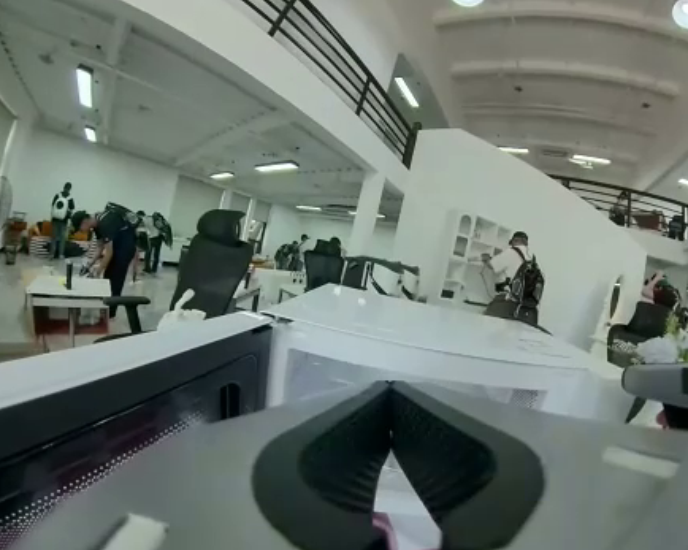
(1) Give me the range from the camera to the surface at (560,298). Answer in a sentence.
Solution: I'd estimate 2.23 m.
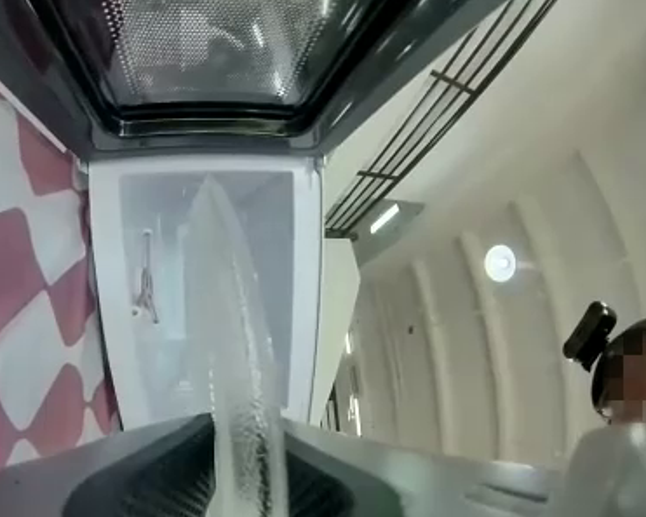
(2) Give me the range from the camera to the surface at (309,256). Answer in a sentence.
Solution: I'd estimate 0.28 m.
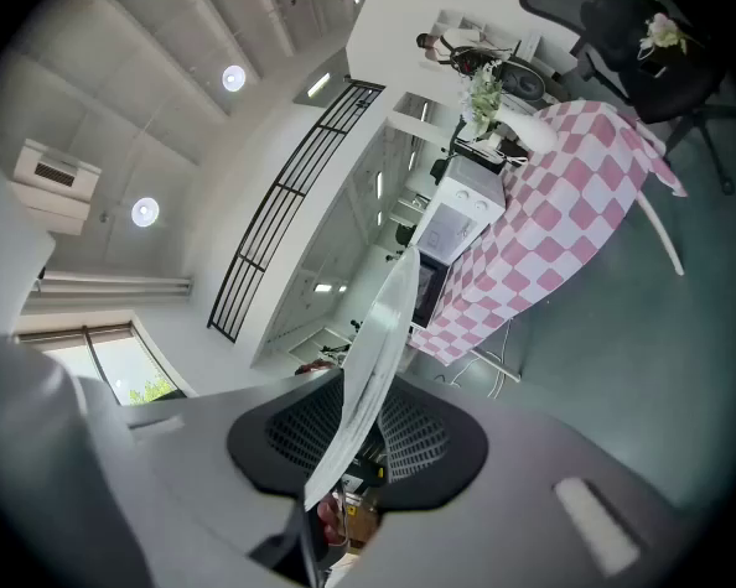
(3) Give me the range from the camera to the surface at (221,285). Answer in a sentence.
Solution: I'd estimate 2.41 m.
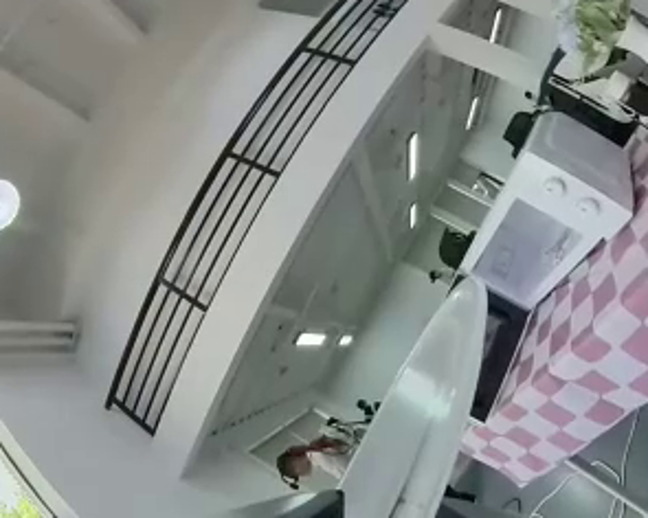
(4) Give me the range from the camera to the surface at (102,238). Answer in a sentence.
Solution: I'd estimate 2.92 m.
